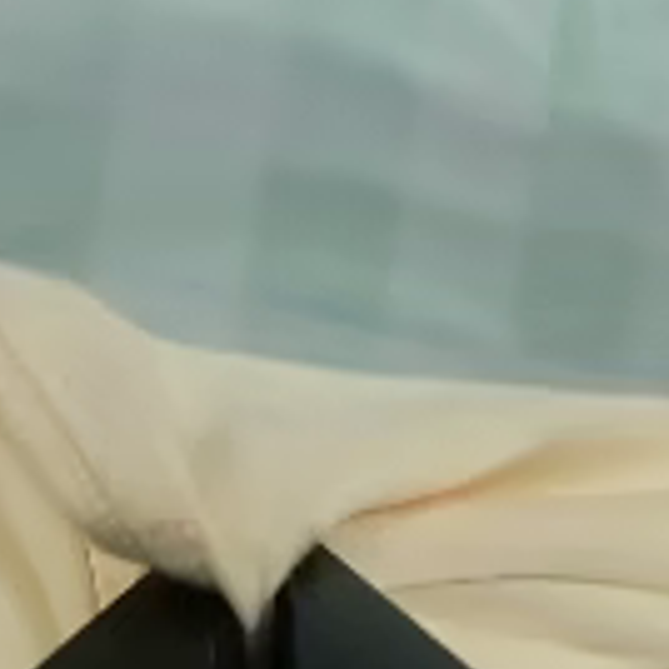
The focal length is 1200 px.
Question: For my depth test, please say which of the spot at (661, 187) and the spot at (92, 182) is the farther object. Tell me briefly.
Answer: It would be the spot at (661, 187).

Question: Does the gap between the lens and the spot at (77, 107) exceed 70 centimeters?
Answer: No

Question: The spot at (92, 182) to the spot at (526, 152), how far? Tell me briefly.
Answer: That's roughly 12.1 centimeters.

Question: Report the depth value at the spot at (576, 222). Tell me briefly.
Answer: The spot at (576, 222) sits about 34.0 centimeters away.

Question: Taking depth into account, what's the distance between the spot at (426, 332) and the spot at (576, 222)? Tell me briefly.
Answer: Approximately 5.6 centimeters.

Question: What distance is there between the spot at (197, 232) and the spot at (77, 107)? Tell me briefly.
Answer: Best guess: 4.1 centimeters.

